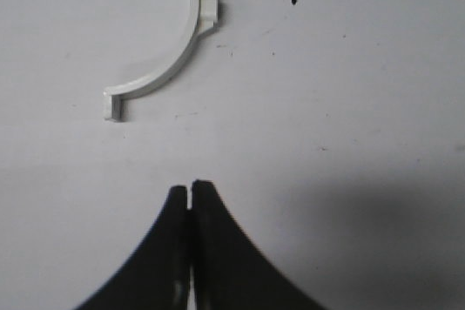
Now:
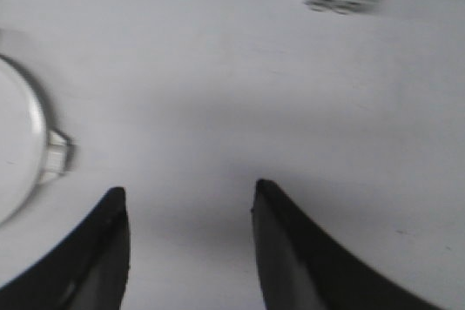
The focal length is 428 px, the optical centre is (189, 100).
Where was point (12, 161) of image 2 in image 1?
out of view
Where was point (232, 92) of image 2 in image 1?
out of view
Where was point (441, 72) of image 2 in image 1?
out of view
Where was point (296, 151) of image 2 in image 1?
out of view
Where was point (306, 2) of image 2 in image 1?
out of view
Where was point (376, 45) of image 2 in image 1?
out of view
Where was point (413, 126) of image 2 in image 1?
out of view
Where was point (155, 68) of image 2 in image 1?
out of view
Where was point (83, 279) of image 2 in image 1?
on the gripper
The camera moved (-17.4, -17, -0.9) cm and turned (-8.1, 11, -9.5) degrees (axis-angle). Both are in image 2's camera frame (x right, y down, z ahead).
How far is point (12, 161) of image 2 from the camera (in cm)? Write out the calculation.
Match in image 1: out of view, so can't triangulate
Depth by eye ≈ 28.1 cm
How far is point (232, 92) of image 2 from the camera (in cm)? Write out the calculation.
Match in image 1: out of view, so can't triangulate
Depth by eye ≈ 28.8 cm
